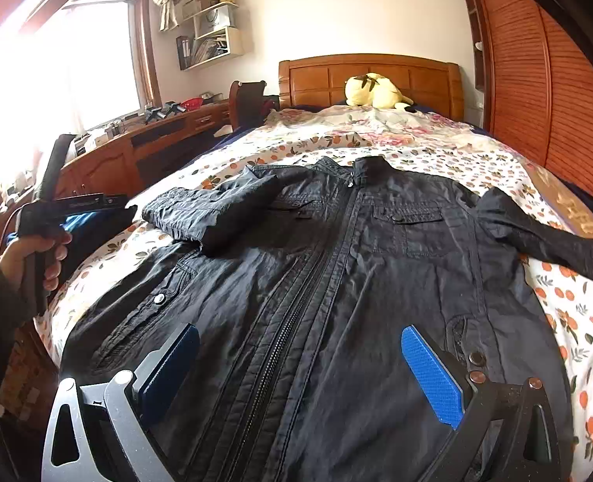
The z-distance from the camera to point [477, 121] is 129.2 centimeters.
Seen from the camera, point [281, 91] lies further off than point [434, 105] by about 32.8 centimeters.
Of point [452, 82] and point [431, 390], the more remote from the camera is point [452, 82].
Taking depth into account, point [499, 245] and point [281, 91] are 187.5 centimeters apart.
